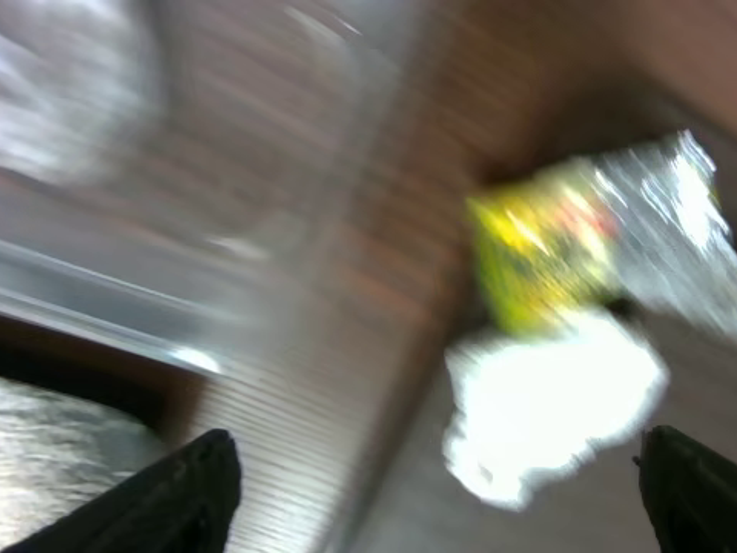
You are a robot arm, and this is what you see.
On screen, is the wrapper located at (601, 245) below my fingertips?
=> No.
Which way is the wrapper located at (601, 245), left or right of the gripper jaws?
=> Right, judging by the image.
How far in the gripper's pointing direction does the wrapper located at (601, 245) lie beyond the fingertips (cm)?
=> Around 12.2 cm to go.
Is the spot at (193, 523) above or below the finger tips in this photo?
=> The spot at (193, 523) appears below the finger tips in the photo.
